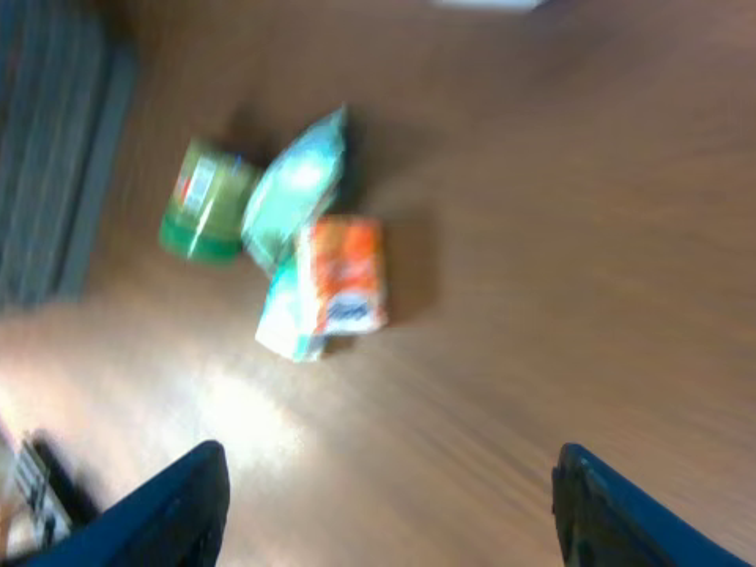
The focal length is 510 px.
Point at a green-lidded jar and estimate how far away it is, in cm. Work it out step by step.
Location: (200, 222)
Endpoints: (192, 260), (230, 155)
Size in the image = √((230 − 192)² + (260 − 155)²) = 112 px
Real size ≈ 9.3 cm
Depth = focal length × real size ÷ size in the image = 510 × 9.3 ÷ 112 = 42.3 cm
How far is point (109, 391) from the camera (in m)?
0.593
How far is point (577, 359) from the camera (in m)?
0.291
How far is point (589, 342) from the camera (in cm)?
28.8
